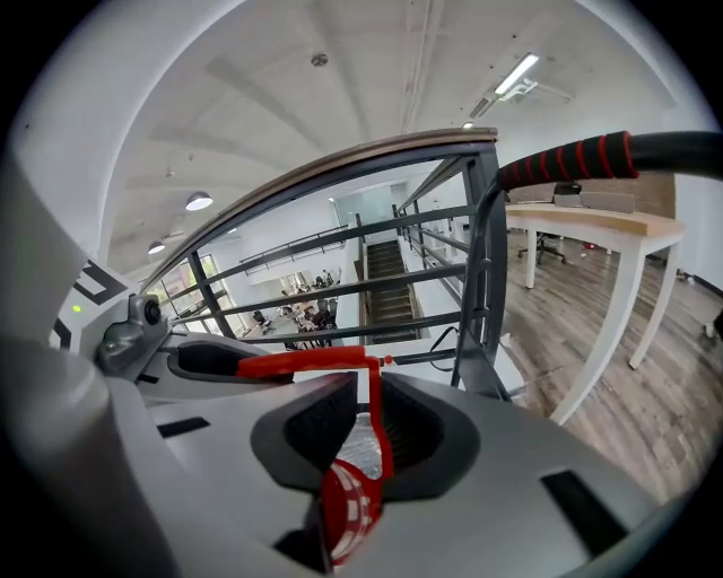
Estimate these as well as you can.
<question>please estimate depth for the spot at <425, 276>
A) 526 millimeters
B) 749 millimeters
C) 1524 millimeters
D) 1069 millimeters</question>
<answer>A</answer>
<question>Find the depth of the spot at <477, 184>.
A) 3891 millimeters
B) 1936 millimeters
C) 479 millimeters
D) 964 millimeters</question>
<answer>C</answer>
<question>Report the depth value at the spot at <469, 341>.
A) 655 millimeters
B) 1318 millimeters
C) 325 millimeters
D) 161 millimeters</question>
<answer>C</answer>
<question>Range to the spot at <296, 234>?
A) 3623 millimeters
B) 6835 millimeters</question>
<answer>B</answer>
